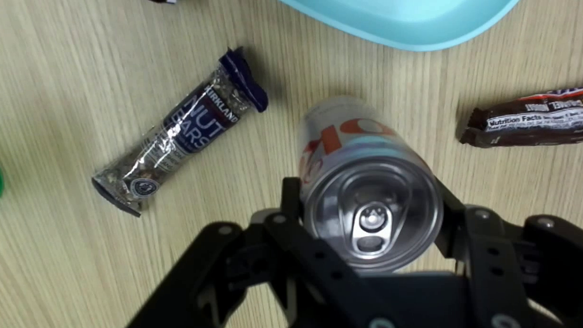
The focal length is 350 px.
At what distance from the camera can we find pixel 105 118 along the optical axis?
25.7 cm

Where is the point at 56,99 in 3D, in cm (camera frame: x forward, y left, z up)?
(25.3, 16.9, 4.7)

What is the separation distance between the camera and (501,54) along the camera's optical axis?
0.755 ft

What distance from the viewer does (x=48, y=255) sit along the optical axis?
30.7 centimetres

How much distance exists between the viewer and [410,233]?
0.462 feet

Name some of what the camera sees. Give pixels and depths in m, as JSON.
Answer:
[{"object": "Kirkland nut bar", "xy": [178, 133], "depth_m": 0.242}, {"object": "can", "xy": [354, 143], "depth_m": 0.142}, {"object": "light-blue plate", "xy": [415, 43], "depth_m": 0.211}, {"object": "dark-wrapped candy bar", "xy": [540, 119], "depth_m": 0.228}]

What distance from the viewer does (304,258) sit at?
3.76 inches

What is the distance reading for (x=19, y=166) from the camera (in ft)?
0.902

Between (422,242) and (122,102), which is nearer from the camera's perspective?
(422,242)

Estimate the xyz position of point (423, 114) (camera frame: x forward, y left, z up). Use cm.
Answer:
(24.8, -9.4, 3.6)

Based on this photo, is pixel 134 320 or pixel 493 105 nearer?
pixel 134 320

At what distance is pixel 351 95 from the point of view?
0.245 metres

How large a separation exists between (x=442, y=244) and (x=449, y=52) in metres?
0.148

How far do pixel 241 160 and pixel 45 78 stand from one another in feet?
0.486

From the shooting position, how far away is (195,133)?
0.241 m

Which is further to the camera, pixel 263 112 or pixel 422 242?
pixel 263 112

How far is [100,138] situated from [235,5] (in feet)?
0.461

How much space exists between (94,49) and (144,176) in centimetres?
9.3
